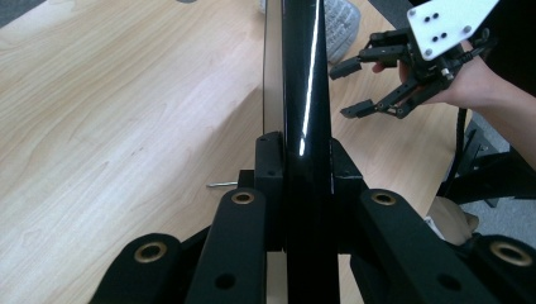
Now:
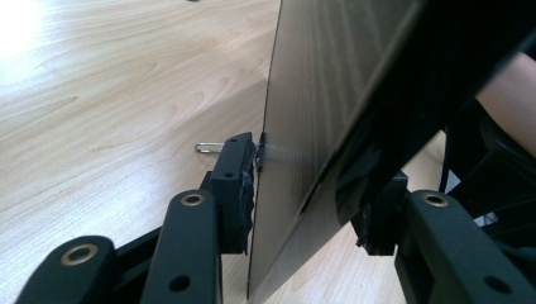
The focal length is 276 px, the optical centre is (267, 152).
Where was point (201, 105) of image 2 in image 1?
[213, 141]
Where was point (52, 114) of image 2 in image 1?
[94, 184]
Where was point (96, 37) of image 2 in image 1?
[108, 88]
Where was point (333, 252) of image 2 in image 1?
hidden
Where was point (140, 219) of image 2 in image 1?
hidden
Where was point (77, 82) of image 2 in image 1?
[104, 146]
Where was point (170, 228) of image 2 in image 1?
on the gripper
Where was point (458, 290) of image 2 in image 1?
on the gripper
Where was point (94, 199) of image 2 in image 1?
hidden
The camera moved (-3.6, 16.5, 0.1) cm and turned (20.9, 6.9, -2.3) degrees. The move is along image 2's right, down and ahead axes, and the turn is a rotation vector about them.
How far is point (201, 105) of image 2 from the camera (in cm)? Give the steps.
In image 1: (213, 141)
Lens distortion: small
With the camera's turn undone = (213, 141) rotated by (-20.9, -6.9, 2.3) degrees = (172, 243)
Parallax in y = 243 − 105 = 138 px
Pixels from centre = 243 − 152 = 91 px
Depth = (focal length × move down − pixels from centre × move ahead) ÷ parallax = (276 × 16.5 − 91 × 0.1) ÷ 138 = (4554 − 9.1) ÷ 138 = 4544.9 ÷ 138 = 32.9 cm
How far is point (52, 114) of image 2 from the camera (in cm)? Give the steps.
In image 1: (94, 184)
Lens distortion: small
With the camera's turn undone = (94, 184) rotated by (-20.9, -6.9, 2.3) degrees = (14, 295)
Parallax in y = 295 − 114 = 181 px
Pixels from centre = 295 − 152 = 143 px
Depth = (focal length × move down − pixels from centre × move ahead) ÷ parallax = (276 × 16.5 − 143 × 0.1) ÷ 181 = (4554 − 14.3) ÷ 181 = 4539.7 ÷ 181 = 25.1 cm
